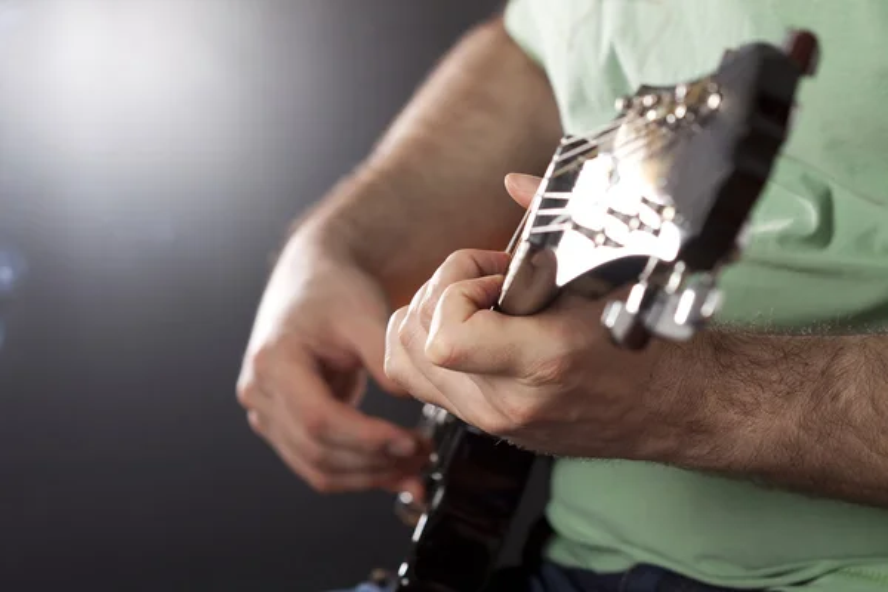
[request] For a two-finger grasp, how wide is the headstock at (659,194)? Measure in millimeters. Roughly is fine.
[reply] 72
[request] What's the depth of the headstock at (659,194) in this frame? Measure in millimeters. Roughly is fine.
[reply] 590
